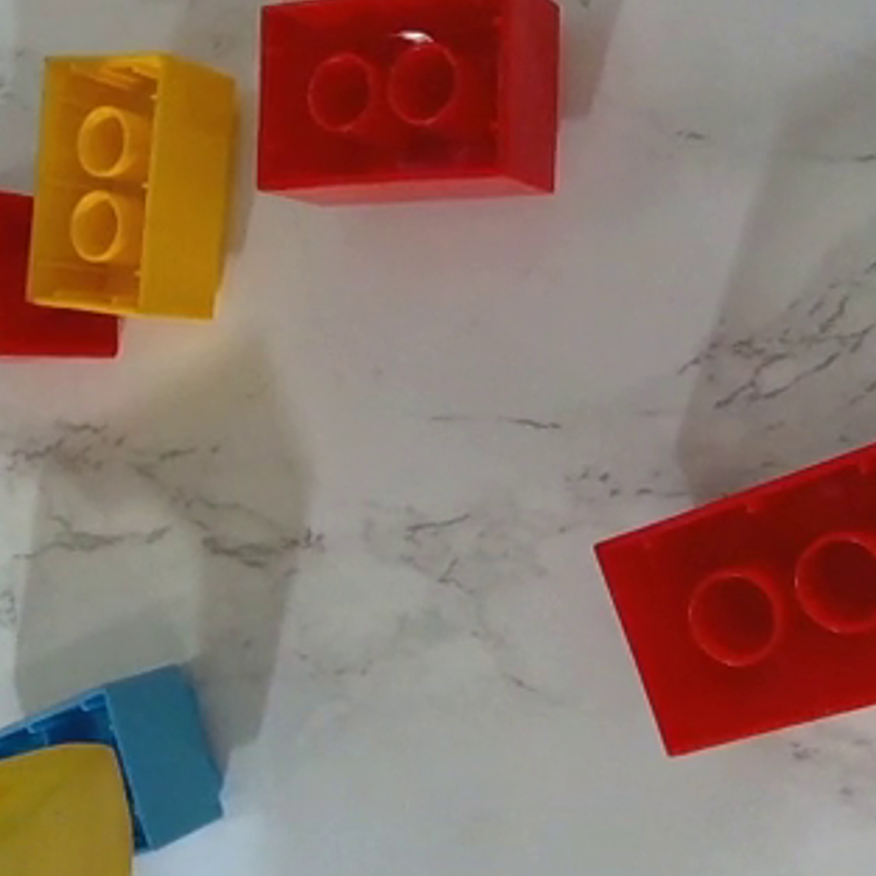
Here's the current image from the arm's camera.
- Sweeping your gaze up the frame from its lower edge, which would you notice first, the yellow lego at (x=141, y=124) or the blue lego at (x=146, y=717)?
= the blue lego
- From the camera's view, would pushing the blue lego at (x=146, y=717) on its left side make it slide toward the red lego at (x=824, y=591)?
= yes
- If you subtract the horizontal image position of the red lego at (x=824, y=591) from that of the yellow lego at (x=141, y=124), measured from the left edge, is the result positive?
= no
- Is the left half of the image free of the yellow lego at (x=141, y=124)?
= no
